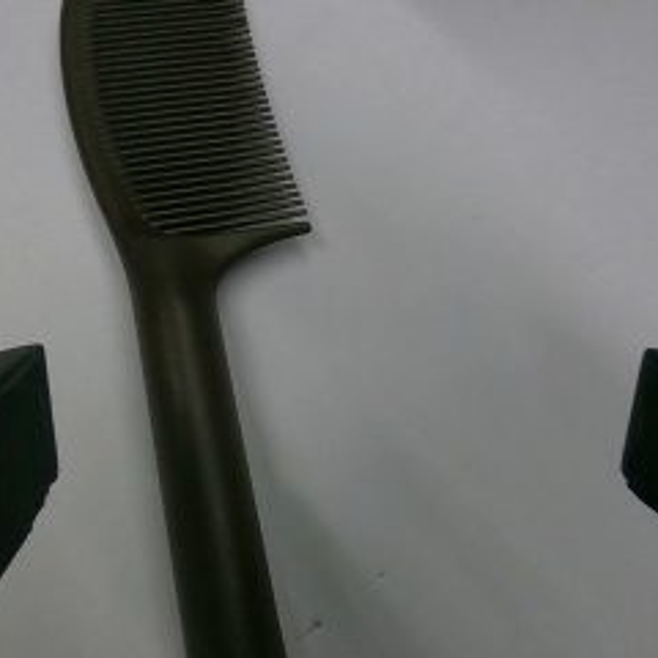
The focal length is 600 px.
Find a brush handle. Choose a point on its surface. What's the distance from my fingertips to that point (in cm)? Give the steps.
Where the fingertips would meet: at (331, 362), depth ≈ 11.2 cm
Brush handle: at (231, 623), depth ≈ 11.6 cm
Ahead = object depth − fingertip depth = 11.6 − 11.2 = 0.4 cm
Right of the fingertips ≈ -1.9 cm
Down from the fingertips ≈ 5.1 cm
Straight-line distance = √(ahead² + right² + down²) = √(0.4² + (-1.9)² + 5.1²) = 5.5 cm
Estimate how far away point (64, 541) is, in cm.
13.1
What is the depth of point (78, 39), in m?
0.162
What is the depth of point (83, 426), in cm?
13.8
